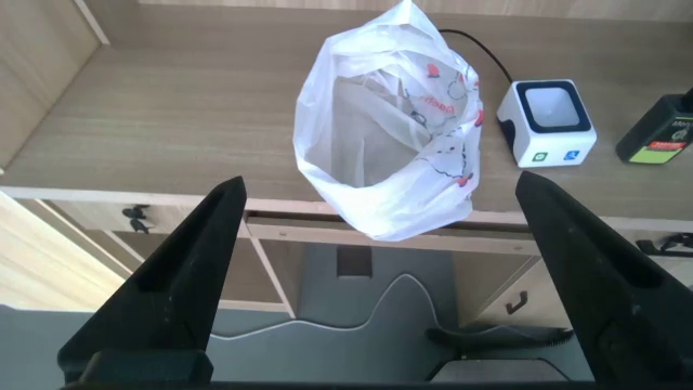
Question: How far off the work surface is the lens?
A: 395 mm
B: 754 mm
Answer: A: 395 mm

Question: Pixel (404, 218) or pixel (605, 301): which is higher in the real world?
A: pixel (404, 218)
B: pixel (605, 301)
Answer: B: pixel (605, 301)

